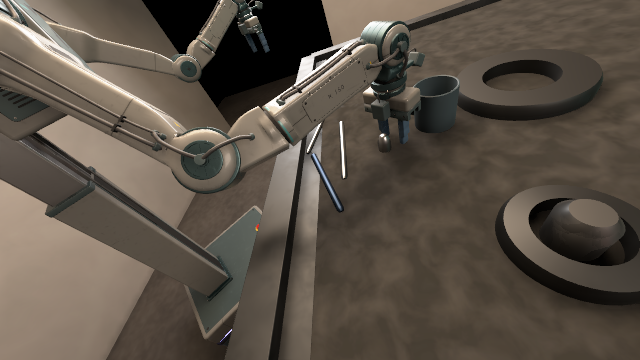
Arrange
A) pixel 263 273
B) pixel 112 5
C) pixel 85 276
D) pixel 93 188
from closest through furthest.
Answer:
pixel 263 273
pixel 93 188
pixel 85 276
pixel 112 5

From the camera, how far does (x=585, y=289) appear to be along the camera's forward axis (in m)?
0.253

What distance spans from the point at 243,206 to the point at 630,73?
1.835 metres

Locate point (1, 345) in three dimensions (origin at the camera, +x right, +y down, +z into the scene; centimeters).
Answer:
(-132.4, 68.8, 95.5)

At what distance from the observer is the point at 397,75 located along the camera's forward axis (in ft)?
1.375

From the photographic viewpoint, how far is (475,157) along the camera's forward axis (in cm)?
44.3

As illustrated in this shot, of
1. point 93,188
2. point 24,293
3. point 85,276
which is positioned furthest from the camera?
point 85,276

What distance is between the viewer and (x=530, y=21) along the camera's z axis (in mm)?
726

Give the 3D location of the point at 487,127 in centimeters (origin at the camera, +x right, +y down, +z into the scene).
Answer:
(35.4, -11.1, 48.5)

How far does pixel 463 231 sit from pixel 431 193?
0.086 metres

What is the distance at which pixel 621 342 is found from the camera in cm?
23.4

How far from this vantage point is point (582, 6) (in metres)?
0.689

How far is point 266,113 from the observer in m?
0.363

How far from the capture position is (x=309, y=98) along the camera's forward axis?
36.2cm

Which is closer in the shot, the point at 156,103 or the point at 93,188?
the point at 93,188

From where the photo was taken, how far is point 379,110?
46.4 cm

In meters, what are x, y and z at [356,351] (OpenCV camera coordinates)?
(0.047, 0.222, 0.298)

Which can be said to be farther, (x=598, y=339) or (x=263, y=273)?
(x=263, y=273)

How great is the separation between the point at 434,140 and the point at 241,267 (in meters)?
0.984

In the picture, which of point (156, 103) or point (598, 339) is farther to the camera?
point (156, 103)

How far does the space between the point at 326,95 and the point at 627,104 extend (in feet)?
1.802

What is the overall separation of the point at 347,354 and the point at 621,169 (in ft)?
1.593

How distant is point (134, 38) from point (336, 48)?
1.776 meters
